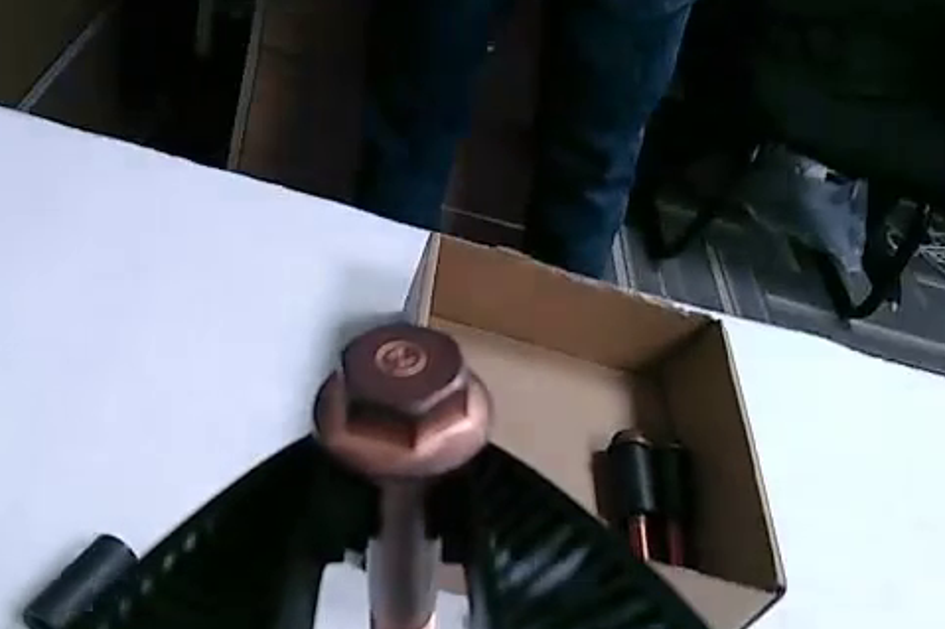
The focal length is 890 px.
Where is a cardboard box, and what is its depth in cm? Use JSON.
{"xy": [582, 359], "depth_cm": 46.4}
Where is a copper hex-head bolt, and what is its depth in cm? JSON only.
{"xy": [403, 405], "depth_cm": 10.8}
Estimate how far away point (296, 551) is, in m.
0.103
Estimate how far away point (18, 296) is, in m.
0.382
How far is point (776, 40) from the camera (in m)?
1.589
